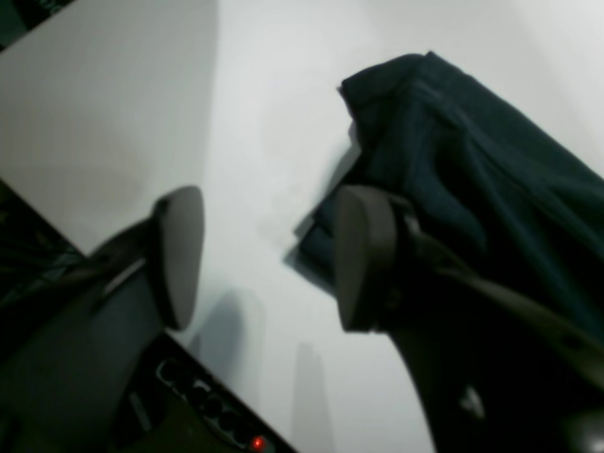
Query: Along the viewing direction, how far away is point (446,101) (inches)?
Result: ~7.4in
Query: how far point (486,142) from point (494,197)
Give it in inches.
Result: ~1.3in
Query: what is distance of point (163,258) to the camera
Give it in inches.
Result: ~3.3in
